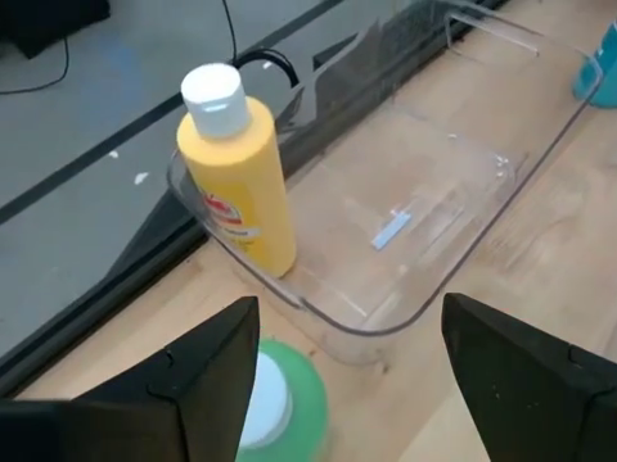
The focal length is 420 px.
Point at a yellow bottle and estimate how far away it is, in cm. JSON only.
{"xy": [226, 140], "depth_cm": 20.4}
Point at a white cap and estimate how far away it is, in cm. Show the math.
Location: (212, 94)
Edges: (204, 66), (228, 136)
Apparent span = √((228 - 204)² + (136 - 66)²) = 74 px
True span ≈ 3.3 cm
Depth = focal length · true span / apparent span = 420 · 3.3 / 74 = 18.7 cm
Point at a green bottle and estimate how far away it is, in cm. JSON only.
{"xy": [287, 416], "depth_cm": 12.5}
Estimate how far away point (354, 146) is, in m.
0.378
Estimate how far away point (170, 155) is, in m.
1.548
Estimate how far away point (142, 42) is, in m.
1.940
